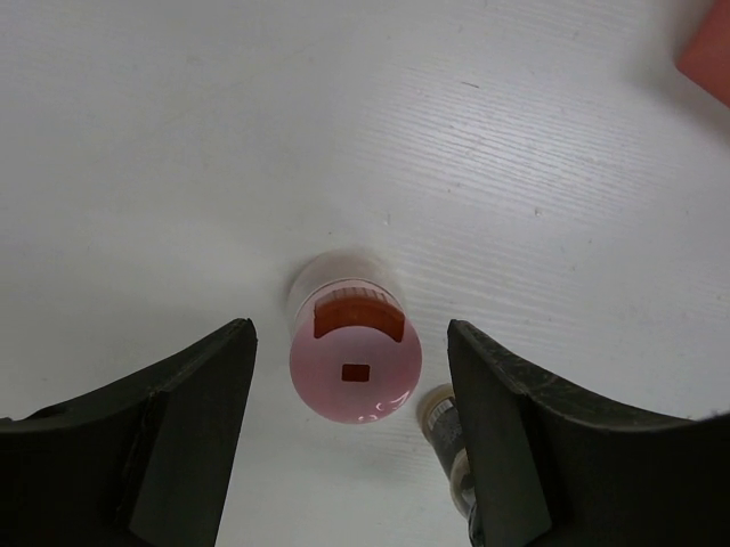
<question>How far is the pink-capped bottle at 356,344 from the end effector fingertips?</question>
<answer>0.6 cm</answer>
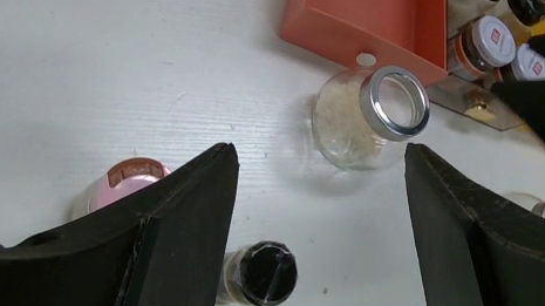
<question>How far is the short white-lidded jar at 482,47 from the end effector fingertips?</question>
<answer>41.3 cm</answer>
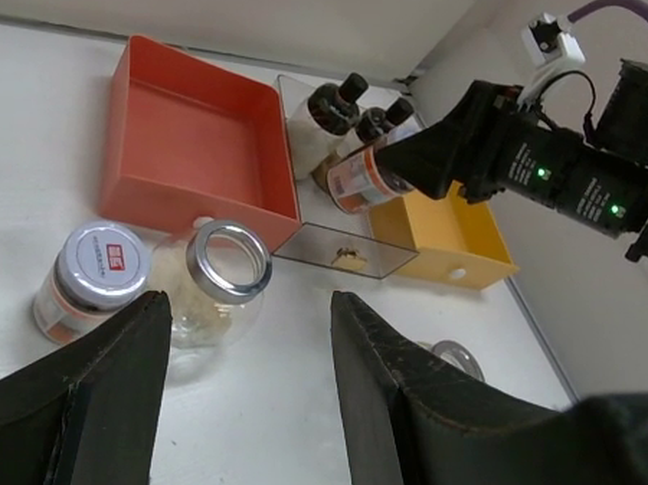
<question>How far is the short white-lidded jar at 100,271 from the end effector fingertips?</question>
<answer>25.4 cm</answer>
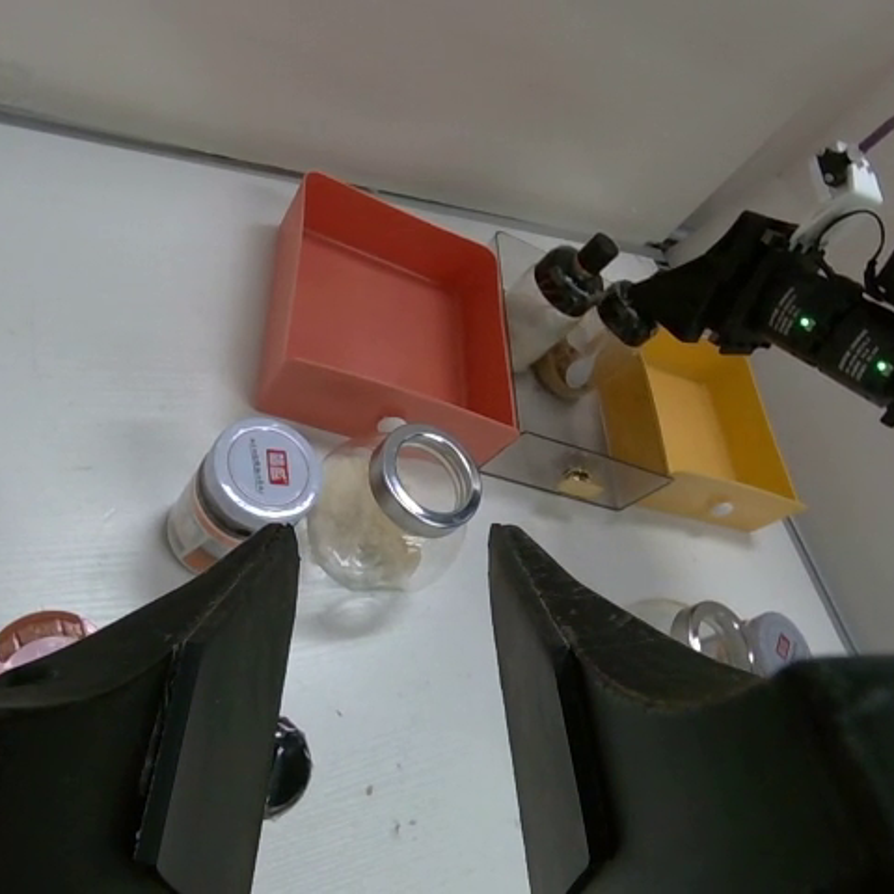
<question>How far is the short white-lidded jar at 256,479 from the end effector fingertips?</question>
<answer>23.6 cm</answer>
